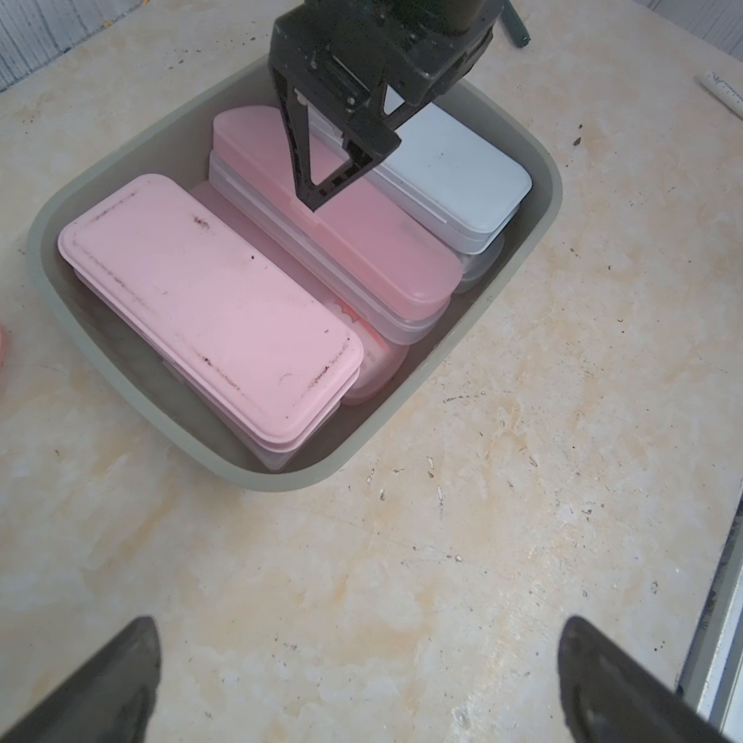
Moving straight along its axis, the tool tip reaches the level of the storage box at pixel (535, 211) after 291 mm.
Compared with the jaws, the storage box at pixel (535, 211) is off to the right.
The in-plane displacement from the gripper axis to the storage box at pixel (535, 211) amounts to 151 mm right and 57 mm up.
